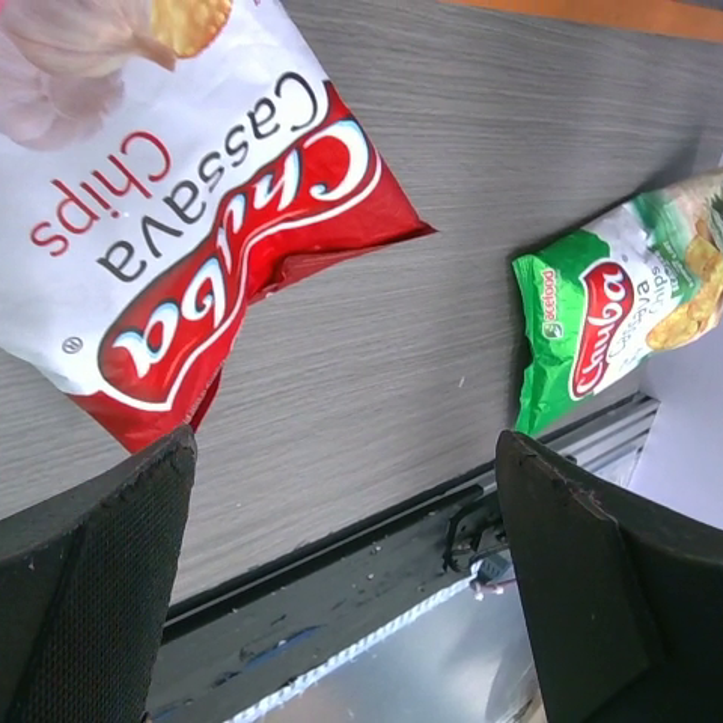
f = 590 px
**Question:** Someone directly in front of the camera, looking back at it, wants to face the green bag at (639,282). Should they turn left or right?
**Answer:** Left

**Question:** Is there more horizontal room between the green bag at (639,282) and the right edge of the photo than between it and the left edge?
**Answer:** No

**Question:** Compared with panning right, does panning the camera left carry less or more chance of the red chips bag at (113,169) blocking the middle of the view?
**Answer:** More

